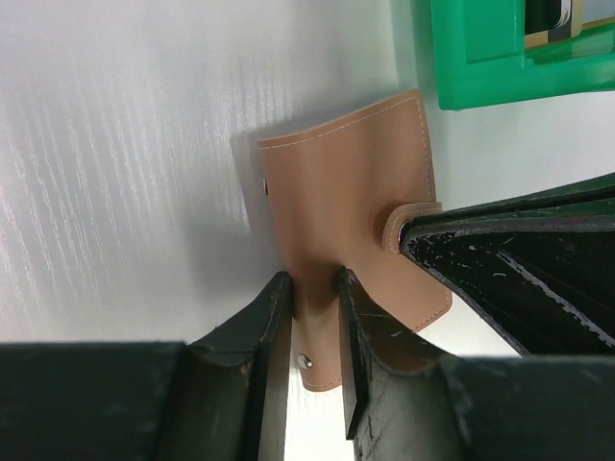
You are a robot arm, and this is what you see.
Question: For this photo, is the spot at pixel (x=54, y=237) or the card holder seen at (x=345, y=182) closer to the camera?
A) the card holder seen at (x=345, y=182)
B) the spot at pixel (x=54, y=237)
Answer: B) the spot at pixel (x=54, y=237)

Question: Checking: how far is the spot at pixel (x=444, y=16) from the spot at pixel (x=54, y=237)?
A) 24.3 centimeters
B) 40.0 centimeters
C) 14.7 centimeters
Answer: C) 14.7 centimeters

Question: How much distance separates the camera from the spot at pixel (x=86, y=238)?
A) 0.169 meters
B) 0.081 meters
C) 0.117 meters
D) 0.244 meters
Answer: C) 0.117 meters

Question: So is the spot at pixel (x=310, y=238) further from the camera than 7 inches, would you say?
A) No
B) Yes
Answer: A) No

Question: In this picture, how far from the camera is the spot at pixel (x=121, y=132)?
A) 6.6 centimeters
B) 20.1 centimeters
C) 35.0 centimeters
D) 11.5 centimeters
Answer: D) 11.5 centimeters

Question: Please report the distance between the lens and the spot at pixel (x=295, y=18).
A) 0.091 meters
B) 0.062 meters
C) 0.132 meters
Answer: C) 0.132 meters

